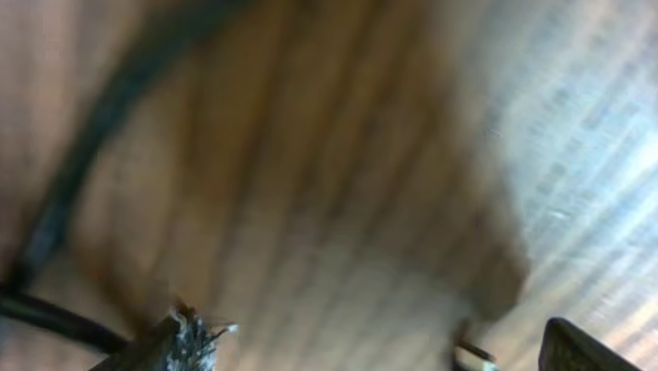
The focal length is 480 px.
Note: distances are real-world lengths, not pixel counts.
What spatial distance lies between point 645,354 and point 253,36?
118mm

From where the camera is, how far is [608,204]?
87 millimetres

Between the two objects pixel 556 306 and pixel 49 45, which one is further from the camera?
pixel 556 306

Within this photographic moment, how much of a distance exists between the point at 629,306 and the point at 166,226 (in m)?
0.10

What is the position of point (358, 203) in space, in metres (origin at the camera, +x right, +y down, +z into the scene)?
(0.006, 0.003, 0.086)

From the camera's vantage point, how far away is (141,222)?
0.09 m

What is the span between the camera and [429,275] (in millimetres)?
96

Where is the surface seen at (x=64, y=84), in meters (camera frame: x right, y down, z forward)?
(-0.039, -0.015, 0.074)

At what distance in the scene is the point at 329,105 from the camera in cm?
7.5

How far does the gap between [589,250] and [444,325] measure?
1.36 inches

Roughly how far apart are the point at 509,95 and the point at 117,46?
0.06 m

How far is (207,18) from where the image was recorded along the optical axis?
6.8 centimetres

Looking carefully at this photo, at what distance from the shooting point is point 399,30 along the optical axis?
0.07m

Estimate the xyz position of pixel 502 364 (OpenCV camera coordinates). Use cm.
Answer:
(4.2, 4.3, 11.3)

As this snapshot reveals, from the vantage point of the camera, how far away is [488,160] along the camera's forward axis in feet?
0.27

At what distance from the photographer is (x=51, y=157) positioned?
80mm

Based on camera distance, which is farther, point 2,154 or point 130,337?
point 130,337

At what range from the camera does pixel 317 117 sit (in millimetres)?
77

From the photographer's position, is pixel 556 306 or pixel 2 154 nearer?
pixel 2 154

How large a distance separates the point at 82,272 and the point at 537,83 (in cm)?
8.8
